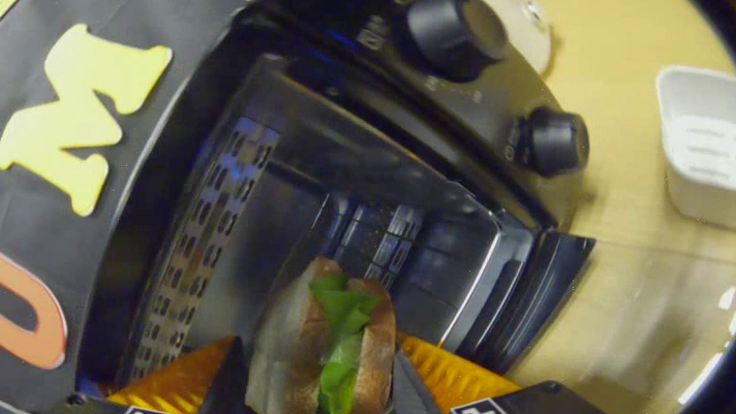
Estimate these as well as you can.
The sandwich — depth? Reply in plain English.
I'd estimate 4.1 inches.
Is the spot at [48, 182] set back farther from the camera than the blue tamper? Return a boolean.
There isn't a blue tamper in this view.
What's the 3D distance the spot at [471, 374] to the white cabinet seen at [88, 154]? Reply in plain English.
No white cabinet in view, so I can't say.
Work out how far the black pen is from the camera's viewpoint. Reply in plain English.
There isn't a black pen in this view.
